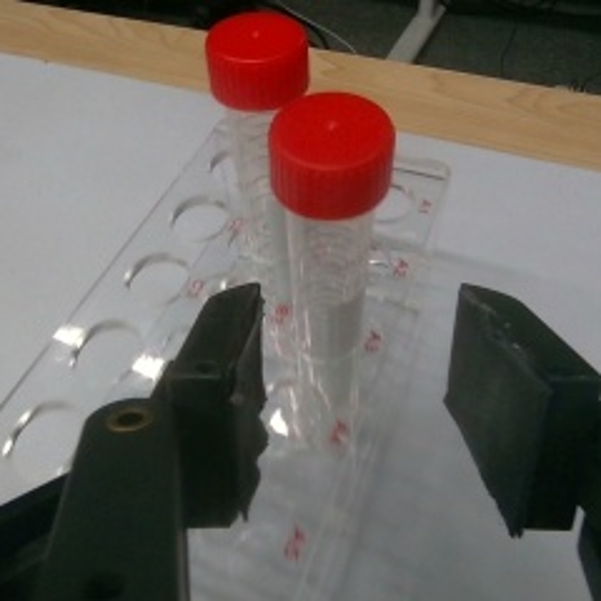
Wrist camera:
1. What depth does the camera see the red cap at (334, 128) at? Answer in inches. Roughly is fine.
3 inches
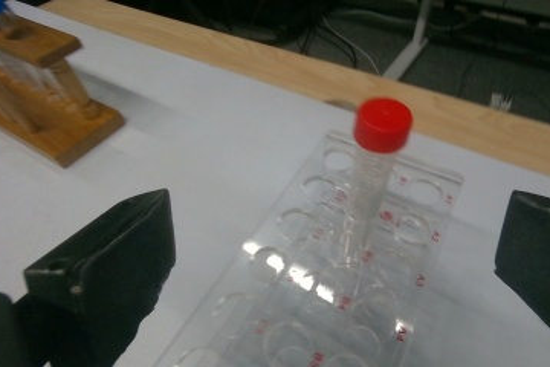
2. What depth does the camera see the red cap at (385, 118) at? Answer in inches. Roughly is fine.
5 inches
